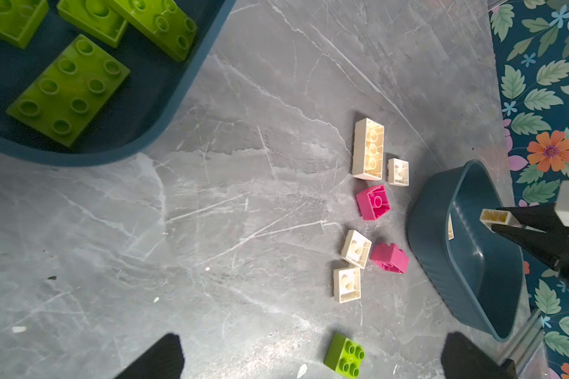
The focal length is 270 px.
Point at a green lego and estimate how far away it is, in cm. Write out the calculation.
Location: (60, 104)
Edge pixels: (37, 129), (102, 49)
Size in the image = sqrt((102 - 37)^2 + (129 - 49)^2) = 103 px
Actual size ≈ 6.2 cm
Distance from the camera = focal length * actual size / size in the image = 270 * 6.2 / 103 = 16.3 cm
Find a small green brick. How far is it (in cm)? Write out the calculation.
Location: (345, 355)
Edge pixels: (329, 349), (361, 363)
Size in the image = sqrt((361 - 329)^2 + (363 - 349)^2) = 35 px
Actual size ≈ 3.7 cm
Distance from the camera = focal length * actual size / size in the image = 270 * 3.7 / 35 = 28.5 cm
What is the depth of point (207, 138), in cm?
22.9
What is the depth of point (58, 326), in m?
0.166
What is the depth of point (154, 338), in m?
0.195
